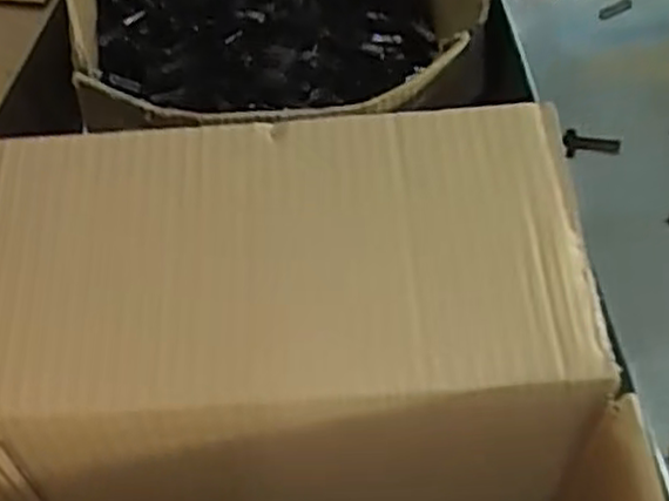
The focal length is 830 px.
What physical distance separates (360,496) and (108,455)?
11.6 centimetres

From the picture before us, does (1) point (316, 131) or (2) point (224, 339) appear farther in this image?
(2) point (224, 339)

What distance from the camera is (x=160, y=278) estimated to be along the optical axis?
0.419m

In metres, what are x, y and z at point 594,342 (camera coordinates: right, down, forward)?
(0.099, 0.035, 0.319)

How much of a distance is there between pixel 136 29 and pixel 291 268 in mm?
292

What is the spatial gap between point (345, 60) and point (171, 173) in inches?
9.86

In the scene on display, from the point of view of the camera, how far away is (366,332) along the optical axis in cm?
42.6

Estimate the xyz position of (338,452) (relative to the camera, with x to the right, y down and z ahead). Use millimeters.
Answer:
(1, 84, 340)

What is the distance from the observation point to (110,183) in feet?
1.288

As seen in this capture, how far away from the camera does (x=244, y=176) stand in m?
0.387

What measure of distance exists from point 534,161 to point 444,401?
0.113 metres

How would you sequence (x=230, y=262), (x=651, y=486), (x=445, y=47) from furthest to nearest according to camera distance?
(x=445, y=47) → (x=230, y=262) → (x=651, y=486)

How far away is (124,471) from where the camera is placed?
340mm

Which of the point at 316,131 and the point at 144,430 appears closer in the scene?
the point at 144,430

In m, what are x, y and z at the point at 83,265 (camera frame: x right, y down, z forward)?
(-0.126, 0.008, 0.413)

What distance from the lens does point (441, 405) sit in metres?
0.313

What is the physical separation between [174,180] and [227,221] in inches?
1.27

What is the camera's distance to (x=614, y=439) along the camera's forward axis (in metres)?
0.314

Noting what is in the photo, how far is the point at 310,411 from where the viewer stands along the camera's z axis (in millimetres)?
316

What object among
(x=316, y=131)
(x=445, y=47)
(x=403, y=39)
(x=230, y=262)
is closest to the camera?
(x=316, y=131)

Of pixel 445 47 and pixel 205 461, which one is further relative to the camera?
pixel 445 47

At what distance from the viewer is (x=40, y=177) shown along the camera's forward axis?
0.389 meters

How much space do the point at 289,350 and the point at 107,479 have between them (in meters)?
0.121
